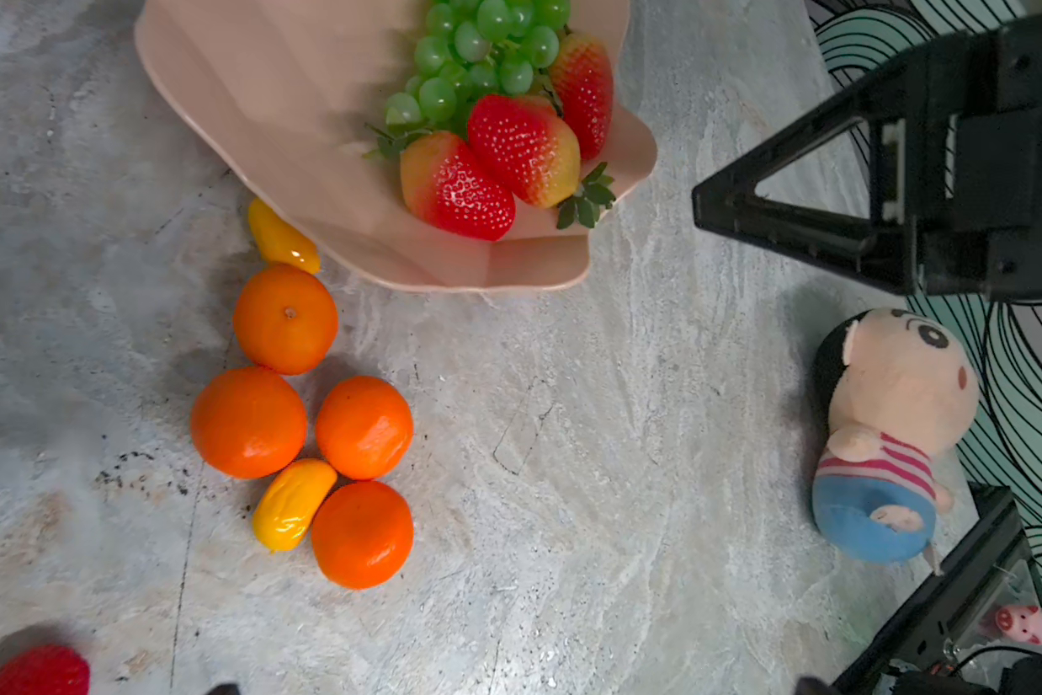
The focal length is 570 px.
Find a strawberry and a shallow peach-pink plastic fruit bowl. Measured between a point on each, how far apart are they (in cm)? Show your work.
Strawberry: pixel (456, 198), depth ~ 27.2 cm
Shallow peach-pink plastic fruit bowl: pixel (282, 19), depth ~ 27.4 cm
Difference in the image plane ~ 11.8 cm
Depth difference = 27.4 - 27.2 = 0.2 cm
Distance = sqrt(difference in the image plane**2 + depth difference**2) = sqrt(11.8**2 + 0.2**2) = 11.8 cm
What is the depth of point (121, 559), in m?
0.220
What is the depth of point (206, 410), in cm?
22.1
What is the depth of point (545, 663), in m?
0.301
